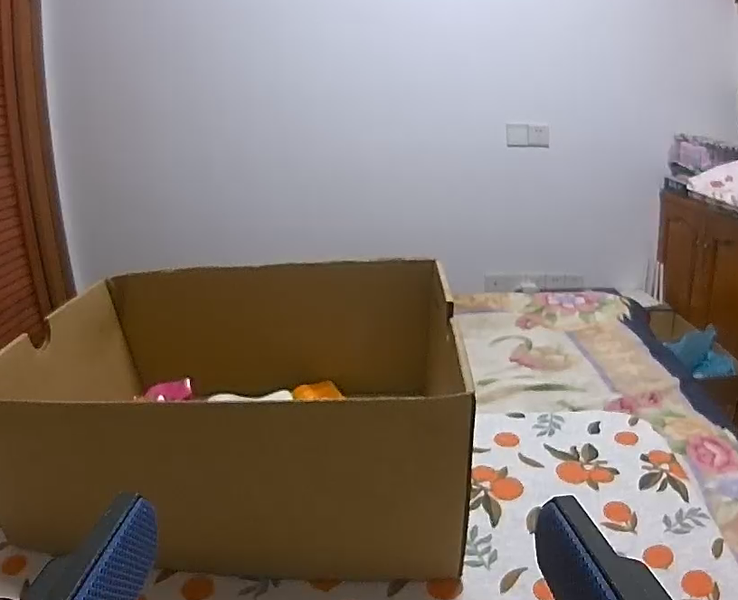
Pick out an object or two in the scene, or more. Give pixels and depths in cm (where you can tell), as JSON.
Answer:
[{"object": "orange packet", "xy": [317, 392]}, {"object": "floral blanket", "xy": [587, 356], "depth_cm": 116.8}]

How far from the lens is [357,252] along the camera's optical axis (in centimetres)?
222.5

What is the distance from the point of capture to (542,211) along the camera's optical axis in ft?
7.03

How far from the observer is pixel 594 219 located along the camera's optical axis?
214.0 centimetres

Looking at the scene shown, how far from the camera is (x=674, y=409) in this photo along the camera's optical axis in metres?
0.93

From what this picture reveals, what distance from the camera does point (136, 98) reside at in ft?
6.64

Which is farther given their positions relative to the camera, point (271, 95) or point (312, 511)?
point (271, 95)

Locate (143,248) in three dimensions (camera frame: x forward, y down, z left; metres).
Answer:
(2.236, -0.232, 0.957)

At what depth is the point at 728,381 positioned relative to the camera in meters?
1.51

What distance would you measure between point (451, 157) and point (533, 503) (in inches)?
74.27

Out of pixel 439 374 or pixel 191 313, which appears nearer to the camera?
pixel 439 374

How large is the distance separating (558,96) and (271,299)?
189.4 cm

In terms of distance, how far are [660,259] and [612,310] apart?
94.8cm

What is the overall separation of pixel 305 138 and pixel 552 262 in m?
1.11

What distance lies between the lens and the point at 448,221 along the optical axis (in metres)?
2.17

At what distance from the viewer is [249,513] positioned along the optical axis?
27.1cm

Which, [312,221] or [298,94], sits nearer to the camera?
[298,94]

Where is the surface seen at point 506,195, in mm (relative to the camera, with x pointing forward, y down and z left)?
(2130, -414, -543)
